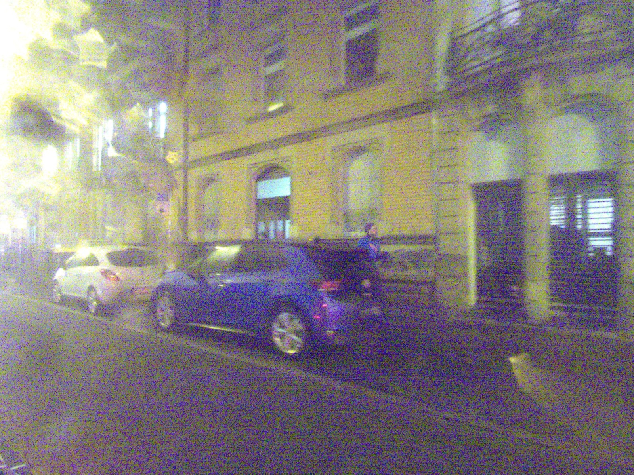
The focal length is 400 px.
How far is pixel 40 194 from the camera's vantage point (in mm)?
23299

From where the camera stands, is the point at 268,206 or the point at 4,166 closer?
the point at 268,206

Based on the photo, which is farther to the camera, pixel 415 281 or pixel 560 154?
pixel 415 281

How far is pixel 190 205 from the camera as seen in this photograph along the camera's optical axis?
13170 mm

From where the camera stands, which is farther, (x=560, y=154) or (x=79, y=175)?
(x=79, y=175)

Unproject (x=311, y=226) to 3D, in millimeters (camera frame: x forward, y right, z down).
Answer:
(9777, -133, -268)

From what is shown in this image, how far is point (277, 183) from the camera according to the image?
1213 cm

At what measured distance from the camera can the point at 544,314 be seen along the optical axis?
661cm

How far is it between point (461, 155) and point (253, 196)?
234 inches

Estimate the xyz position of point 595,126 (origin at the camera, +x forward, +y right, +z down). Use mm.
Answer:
(6456, 4401, -1712)

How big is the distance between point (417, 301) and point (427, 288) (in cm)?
36

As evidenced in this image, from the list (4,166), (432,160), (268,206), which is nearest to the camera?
(432,160)

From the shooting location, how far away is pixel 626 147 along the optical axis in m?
6.07

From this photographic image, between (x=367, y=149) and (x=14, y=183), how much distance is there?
29.5 metres

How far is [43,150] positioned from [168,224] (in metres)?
15.7

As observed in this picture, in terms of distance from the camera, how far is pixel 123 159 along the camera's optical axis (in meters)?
15.9

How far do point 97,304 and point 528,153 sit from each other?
28.2ft

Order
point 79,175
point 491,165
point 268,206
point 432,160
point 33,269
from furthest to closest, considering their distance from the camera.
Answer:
point 33,269 → point 79,175 → point 268,206 → point 432,160 → point 491,165

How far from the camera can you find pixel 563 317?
23.2ft

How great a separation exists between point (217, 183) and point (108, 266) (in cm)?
510

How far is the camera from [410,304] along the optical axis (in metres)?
8.02

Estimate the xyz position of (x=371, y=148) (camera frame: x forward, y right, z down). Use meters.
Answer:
(8.79, 1.21, -1.92)

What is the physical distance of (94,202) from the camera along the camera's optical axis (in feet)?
59.3
